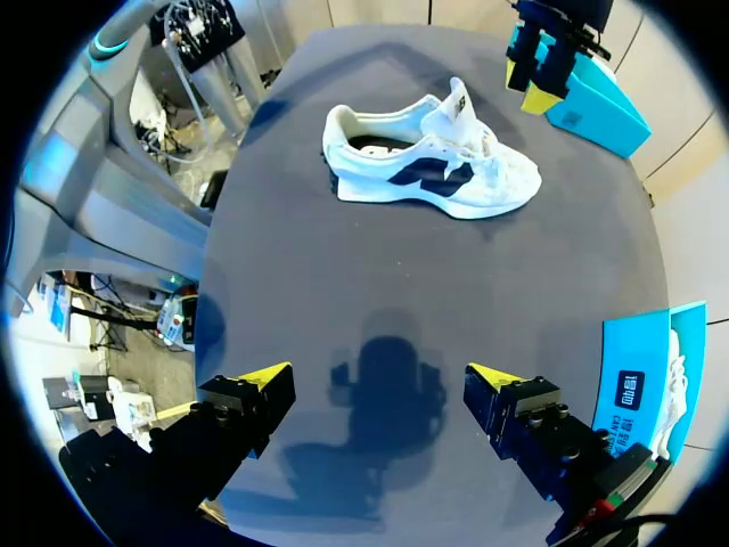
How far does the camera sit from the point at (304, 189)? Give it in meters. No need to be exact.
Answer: 0.32 meters.
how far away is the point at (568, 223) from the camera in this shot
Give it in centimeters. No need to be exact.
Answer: 29 centimeters.
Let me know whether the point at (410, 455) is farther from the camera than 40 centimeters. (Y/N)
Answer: N.
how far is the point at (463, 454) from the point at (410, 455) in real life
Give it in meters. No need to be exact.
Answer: 0.07 meters.
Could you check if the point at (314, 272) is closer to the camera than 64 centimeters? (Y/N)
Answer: Y.
